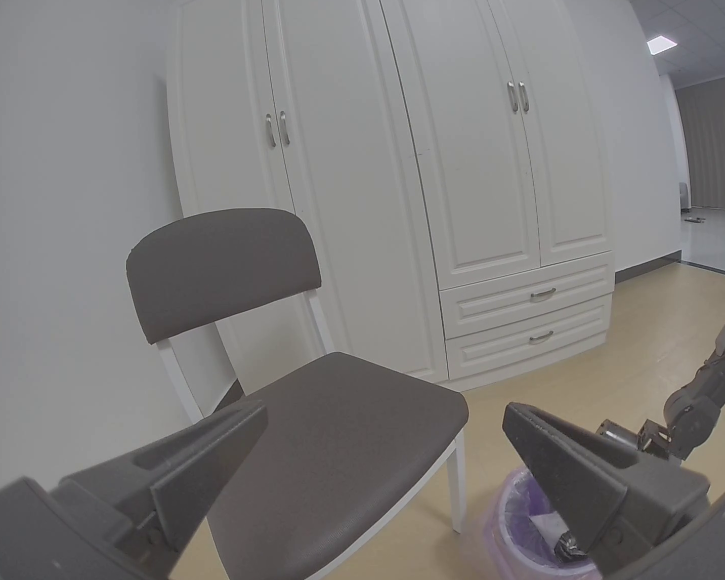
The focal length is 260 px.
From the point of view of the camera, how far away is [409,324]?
0.883 m

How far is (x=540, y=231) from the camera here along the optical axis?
78.6 cm

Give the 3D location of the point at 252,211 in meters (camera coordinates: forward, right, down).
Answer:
(0.520, -0.233, -0.162)

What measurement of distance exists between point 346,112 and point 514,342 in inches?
39.35

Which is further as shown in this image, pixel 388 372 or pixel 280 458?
pixel 388 372

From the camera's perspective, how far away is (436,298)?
0.856 meters

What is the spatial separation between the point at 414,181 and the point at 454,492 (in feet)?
2.647

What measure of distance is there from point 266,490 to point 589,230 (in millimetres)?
1206

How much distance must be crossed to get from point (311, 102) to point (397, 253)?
1.795ft

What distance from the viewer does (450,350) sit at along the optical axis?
0.912 metres

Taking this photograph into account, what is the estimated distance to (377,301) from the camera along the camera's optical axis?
2.827 feet

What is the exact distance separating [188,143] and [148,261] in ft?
1.908

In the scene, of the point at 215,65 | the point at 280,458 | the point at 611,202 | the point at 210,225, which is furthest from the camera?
the point at 611,202

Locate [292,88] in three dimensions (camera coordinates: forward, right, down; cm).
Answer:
(67.3, -22.9, -62.1)

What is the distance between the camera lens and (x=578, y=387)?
2.519ft

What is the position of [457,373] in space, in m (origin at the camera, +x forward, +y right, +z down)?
(0.942, 0.358, 0.322)

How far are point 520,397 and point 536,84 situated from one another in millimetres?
1140

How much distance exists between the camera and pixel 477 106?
2.220ft

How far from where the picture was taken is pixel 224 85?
0.663m

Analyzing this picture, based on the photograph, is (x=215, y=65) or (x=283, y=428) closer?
(x=283, y=428)

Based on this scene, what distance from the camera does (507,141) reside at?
706 mm

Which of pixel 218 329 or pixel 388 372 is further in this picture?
pixel 218 329

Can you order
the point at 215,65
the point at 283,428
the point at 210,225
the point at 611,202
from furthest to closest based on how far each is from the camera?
1. the point at 611,202
2. the point at 215,65
3. the point at 210,225
4. the point at 283,428
